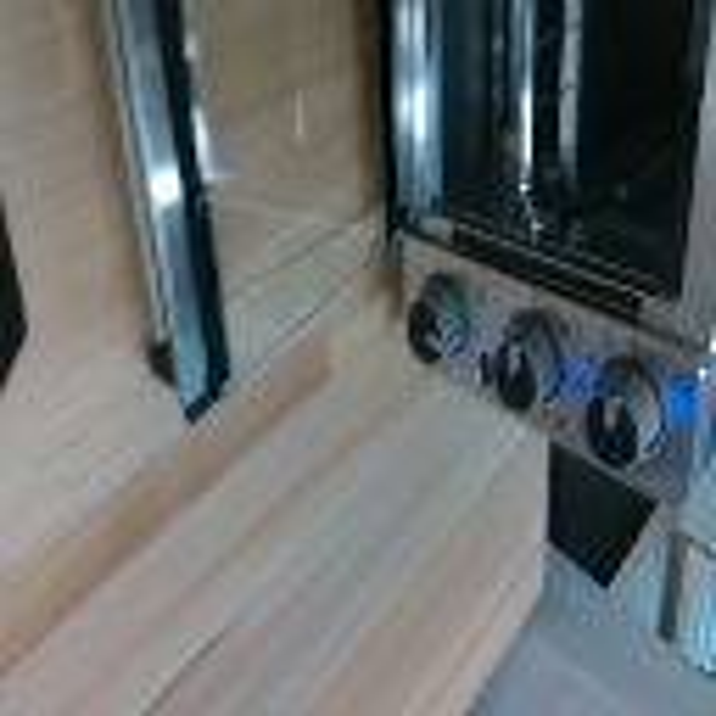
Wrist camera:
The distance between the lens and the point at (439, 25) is 427 mm.
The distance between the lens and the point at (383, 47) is 409 mm.
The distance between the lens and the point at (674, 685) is 761 mm.
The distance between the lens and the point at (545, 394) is 399 mm.
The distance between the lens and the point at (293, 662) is 494 mm.
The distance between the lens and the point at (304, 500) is 467 mm.
